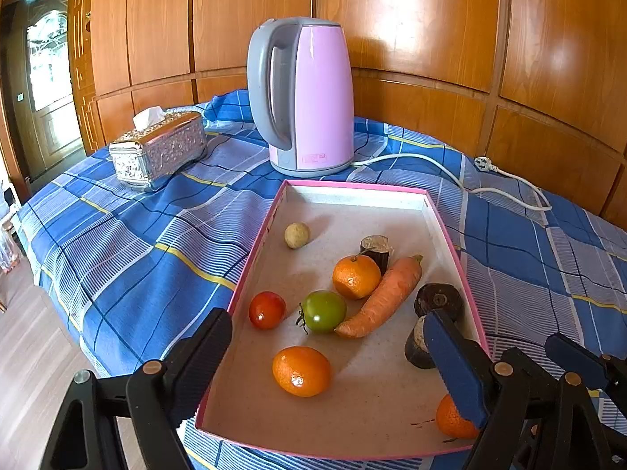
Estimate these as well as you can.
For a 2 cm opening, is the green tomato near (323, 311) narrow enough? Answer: no
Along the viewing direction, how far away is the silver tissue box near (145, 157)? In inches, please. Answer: About 14.2 in from the camera.
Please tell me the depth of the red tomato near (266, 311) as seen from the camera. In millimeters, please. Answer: 197 mm or so.
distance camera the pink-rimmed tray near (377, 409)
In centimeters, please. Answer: It's about 15.7 cm away.
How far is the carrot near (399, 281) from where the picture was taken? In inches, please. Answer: I'd say 8.5 in.
